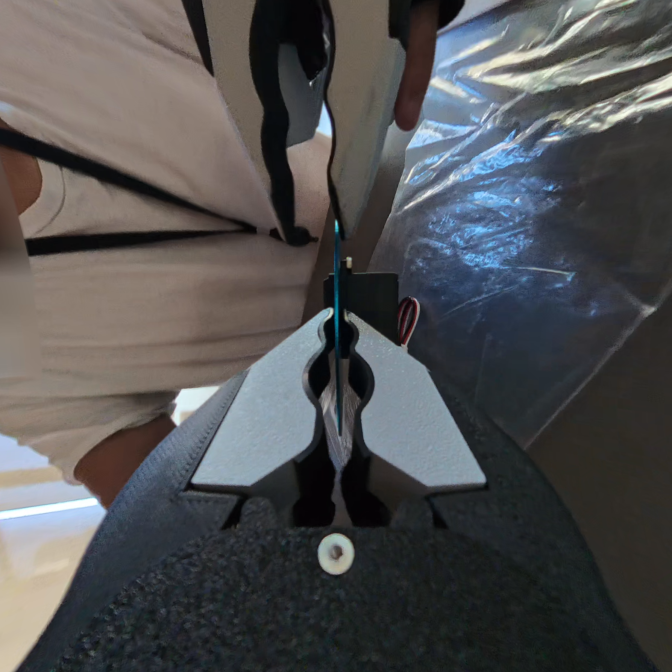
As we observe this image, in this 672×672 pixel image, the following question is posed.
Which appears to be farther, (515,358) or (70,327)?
(70,327)

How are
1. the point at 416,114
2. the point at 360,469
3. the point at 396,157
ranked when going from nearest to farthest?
the point at 360,469 → the point at 416,114 → the point at 396,157

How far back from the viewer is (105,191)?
11.96 inches

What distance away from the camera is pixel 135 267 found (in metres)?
0.322

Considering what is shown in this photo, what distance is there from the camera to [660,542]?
0.091 metres

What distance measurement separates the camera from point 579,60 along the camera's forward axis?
12.6 centimetres

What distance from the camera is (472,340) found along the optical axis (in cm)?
16.1

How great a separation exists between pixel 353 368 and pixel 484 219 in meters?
0.118

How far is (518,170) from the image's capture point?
14.6 cm

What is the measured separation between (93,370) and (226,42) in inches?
13.49

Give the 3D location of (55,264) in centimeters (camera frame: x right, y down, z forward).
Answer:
(-26.9, -6.7, 30.1)

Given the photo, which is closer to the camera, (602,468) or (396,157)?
(602,468)

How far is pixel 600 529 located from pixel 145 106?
448 millimetres

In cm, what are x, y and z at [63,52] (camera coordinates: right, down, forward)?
(-23.8, -24.8, 28.1)

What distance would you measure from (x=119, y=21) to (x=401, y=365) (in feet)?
1.361

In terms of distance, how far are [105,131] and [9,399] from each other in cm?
28.7

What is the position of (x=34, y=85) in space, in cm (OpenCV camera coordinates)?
(-26.0, -21.7, 27.7)

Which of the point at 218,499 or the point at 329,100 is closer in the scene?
the point at 218,499

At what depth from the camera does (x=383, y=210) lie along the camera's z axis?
0.816ft

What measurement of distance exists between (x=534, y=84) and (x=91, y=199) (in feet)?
1.187

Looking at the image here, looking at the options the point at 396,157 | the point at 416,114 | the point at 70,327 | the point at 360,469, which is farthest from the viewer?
the point at 70,327

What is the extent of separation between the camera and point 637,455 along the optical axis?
98mm

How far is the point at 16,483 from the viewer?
6.979ft
